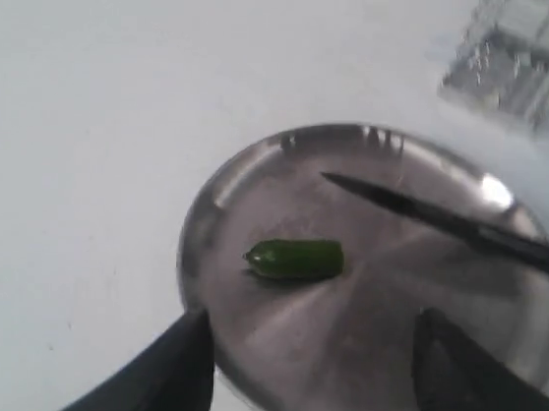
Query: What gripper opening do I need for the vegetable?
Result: roughly 25 millimeters
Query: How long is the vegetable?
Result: roughly 64 millimeters
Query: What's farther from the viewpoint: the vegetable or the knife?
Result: the knife
